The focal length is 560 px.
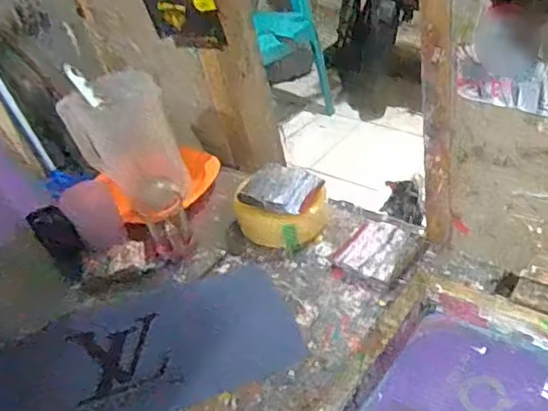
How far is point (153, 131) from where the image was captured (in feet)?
3.602

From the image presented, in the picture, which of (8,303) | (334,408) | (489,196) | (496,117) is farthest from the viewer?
(8,303)

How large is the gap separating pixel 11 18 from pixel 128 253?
1268mm

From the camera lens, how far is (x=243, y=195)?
0.936 m

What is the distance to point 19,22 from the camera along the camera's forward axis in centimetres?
194.9

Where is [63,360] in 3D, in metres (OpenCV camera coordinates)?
(-0.276, 0.217, 0.838)

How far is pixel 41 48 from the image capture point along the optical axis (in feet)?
6.601

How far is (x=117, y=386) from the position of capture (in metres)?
0.784

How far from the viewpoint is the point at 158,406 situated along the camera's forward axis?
29.36 inches

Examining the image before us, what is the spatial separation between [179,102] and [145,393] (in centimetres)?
63.5

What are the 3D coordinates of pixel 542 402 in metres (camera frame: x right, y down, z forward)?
(0.322, 0.238, 0.604)

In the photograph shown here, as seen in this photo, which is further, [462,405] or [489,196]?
[489,196]

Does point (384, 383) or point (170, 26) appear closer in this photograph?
point (384, 383)

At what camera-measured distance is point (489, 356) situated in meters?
0.673

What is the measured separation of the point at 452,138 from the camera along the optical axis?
81.8cm

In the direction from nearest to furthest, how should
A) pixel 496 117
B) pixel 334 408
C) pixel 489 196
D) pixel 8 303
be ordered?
pixel 334 408 → pixel 496 117 → pixel 489 196 → pixel 8 303

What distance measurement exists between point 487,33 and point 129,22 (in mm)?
754

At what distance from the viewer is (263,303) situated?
2.748 feet

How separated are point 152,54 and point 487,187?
734mm

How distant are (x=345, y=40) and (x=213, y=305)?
5.885 feet

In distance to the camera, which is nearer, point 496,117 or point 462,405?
point 462,405

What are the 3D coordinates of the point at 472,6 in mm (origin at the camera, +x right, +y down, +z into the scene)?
(252, -249, 680)

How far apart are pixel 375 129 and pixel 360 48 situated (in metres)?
0.343
